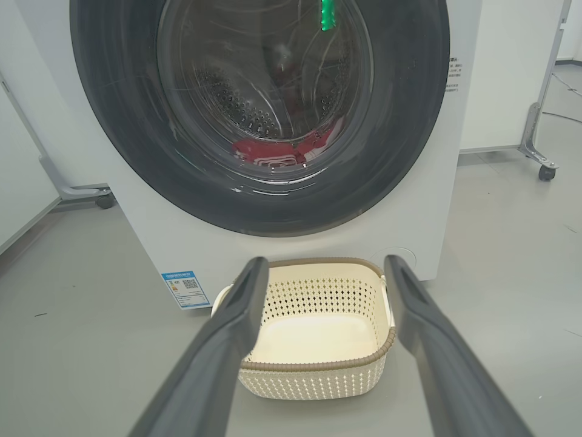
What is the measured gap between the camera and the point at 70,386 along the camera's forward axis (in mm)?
595

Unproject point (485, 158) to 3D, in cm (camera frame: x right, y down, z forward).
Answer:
(83.5, -25.8, 119.8)

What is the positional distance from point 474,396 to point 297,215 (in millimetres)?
450

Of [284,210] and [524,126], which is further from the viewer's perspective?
[524,126]

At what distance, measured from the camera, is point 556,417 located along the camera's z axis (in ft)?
1.286

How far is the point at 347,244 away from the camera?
579 millimetres

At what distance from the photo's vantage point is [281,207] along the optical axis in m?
0.500

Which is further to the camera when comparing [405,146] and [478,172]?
[478,172]

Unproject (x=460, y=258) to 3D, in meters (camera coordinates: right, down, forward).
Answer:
(0.441, 0.105, 0.727)

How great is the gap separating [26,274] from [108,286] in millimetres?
320

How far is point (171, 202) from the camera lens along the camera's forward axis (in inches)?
19.64

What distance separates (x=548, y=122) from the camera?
4.741 ft

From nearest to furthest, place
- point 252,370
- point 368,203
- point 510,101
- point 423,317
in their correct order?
point 423,317 < point 252,370 < point 368,203 < point 510,101

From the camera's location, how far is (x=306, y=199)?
49.5cm

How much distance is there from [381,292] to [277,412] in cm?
26.8

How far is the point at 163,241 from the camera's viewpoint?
23.10 inches

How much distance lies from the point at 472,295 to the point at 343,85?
0.525 m

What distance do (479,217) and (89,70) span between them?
978 mm

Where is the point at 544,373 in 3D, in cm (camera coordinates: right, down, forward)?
(44.2, 27.1, 45.1)

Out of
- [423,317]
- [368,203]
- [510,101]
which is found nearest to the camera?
[423,317]

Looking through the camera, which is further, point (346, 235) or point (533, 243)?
point (533, 243)

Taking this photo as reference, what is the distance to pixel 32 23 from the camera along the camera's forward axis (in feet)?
1.328

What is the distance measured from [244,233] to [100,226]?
86.4 cm
